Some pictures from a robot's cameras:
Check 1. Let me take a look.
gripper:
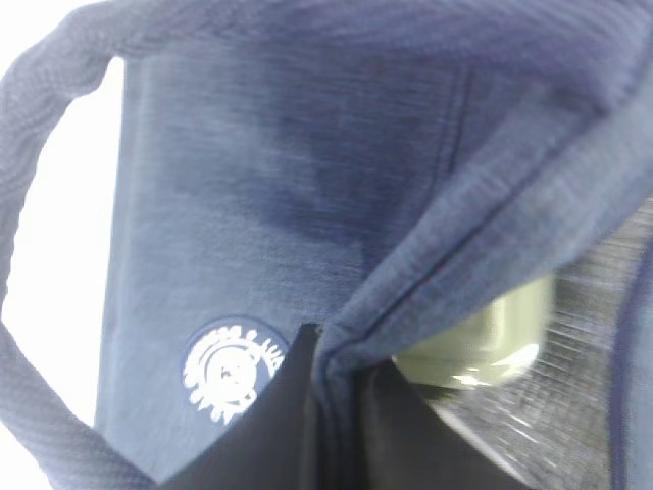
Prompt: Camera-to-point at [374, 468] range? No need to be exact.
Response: ~7 cm

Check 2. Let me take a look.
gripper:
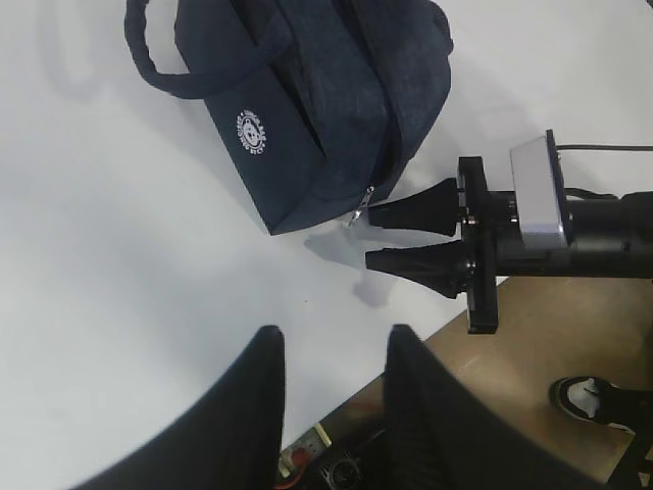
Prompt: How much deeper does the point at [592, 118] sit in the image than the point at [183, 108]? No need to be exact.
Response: ~12 cm

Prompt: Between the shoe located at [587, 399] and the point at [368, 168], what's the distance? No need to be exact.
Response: ~117 cm

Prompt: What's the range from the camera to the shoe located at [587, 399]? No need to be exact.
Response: ~123 cm

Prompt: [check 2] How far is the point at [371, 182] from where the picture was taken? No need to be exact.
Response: ~36 cm

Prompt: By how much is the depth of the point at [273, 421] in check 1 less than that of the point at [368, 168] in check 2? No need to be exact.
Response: 26 cm

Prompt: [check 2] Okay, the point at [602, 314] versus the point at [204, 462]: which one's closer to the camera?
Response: The point at [204, 462]

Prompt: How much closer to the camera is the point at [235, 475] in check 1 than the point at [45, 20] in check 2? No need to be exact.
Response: 40 cm

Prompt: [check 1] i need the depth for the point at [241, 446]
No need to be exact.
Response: ~7 cm

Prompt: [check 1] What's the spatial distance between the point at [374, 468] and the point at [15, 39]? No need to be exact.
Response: ~30 cm

